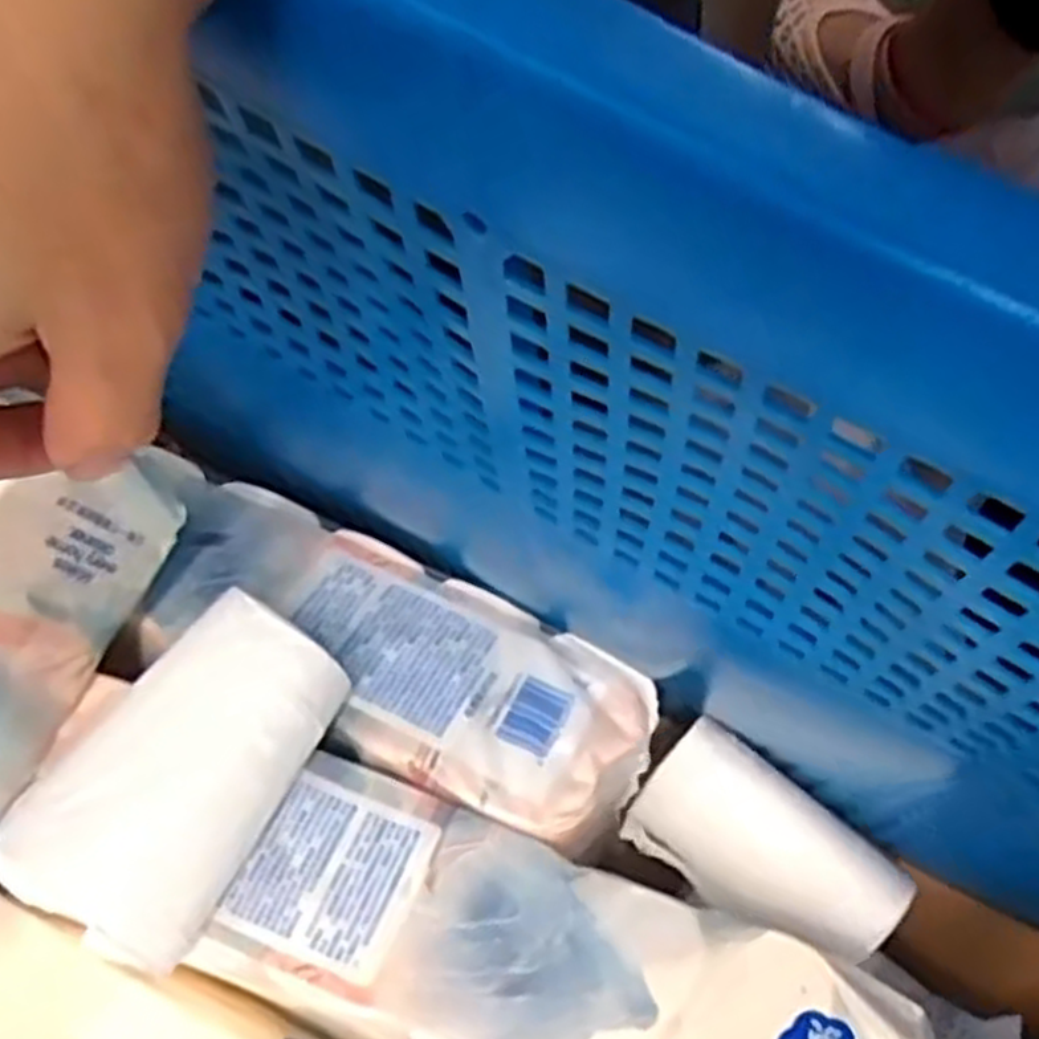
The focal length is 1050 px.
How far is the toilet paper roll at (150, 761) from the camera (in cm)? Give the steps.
Endpoints: (277, 615), (71, 923)
Physical span ≈ 14.8 cm
Span in the image = √((277 - 71)² + (923 - 615)²) = 371 px
Distance = focal length · physical span / span in the image = 1050 · 14.8 / 371 = 41.9 cm
